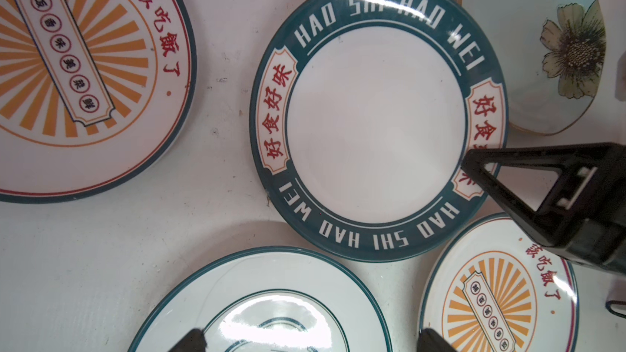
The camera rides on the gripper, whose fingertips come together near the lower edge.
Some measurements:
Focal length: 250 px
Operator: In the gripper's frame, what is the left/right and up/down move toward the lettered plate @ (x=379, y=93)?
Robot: 2.3 inches right, 2.8 inches up.
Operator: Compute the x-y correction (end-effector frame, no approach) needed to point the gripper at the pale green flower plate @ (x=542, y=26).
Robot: 10.2 inches right, 5.1 inches up.
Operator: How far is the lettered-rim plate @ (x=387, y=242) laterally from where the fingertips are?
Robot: 2.5 inches right.
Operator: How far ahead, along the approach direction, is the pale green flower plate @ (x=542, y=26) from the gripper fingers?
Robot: 10.5 inches.
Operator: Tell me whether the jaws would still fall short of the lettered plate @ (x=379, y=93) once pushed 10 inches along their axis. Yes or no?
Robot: No.
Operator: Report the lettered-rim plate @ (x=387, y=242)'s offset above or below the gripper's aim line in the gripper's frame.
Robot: 1.2 inches down.
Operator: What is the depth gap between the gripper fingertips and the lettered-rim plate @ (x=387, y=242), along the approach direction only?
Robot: 4.2 inches.
